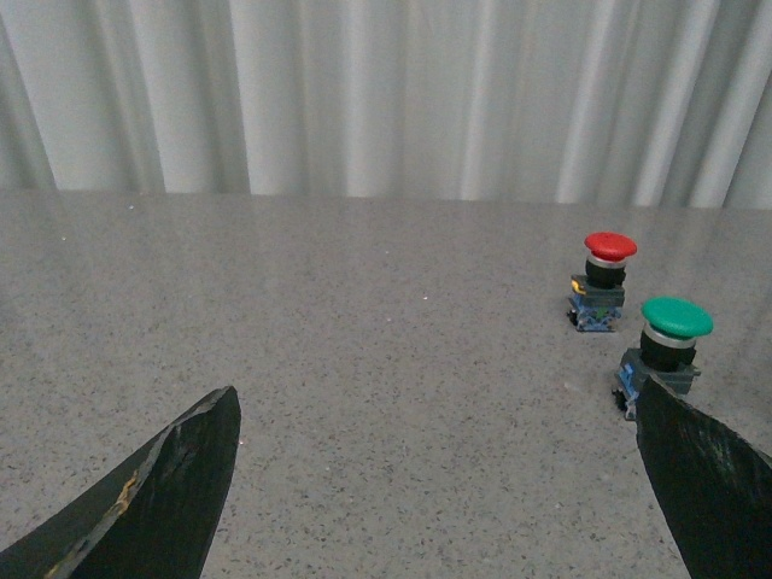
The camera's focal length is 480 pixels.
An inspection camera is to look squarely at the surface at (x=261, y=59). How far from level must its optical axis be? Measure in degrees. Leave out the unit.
0

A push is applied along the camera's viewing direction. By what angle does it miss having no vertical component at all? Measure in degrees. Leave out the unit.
29

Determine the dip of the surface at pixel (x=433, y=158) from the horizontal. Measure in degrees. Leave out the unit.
88

